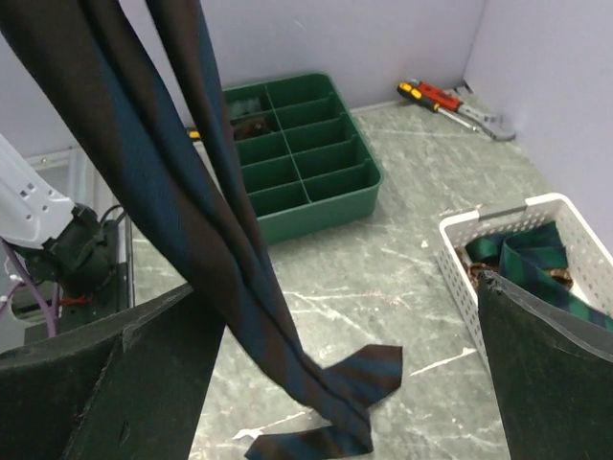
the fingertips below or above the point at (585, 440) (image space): above
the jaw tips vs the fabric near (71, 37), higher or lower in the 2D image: lower
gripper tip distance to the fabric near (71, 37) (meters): 0.106
